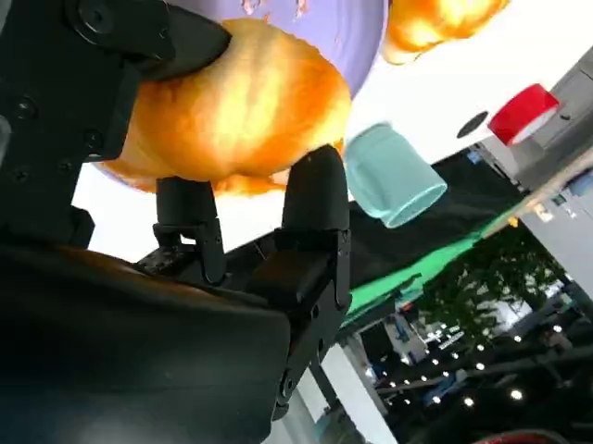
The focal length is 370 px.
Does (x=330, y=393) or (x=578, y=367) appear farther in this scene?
(x=578, y=367)

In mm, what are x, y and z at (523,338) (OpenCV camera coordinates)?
(2679, 1333, 4246)

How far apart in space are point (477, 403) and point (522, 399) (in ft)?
1.720

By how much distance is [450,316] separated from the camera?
3.876 metres

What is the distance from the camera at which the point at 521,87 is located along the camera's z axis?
547 mm

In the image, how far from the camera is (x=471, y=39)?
0.364m

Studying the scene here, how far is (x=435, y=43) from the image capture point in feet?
0.847

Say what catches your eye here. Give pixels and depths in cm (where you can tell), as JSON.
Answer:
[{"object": "bread", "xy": [232, 111]}, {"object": "plate", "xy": [342, 28], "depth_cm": 24.0}]

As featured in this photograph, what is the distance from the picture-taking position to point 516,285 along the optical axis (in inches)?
138.35

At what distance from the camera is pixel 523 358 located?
4.278 m

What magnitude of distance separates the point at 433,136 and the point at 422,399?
5276 millimetres

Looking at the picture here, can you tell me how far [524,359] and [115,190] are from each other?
16.933 ft

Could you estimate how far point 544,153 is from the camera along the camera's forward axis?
180.5 centimetres

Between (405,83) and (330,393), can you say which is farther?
(330,393)

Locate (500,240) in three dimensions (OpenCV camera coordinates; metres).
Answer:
(2.043, 0.144, 3.619)

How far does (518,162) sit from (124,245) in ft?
6.633

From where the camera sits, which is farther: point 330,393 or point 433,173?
point 330,393

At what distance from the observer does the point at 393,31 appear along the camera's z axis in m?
0.248
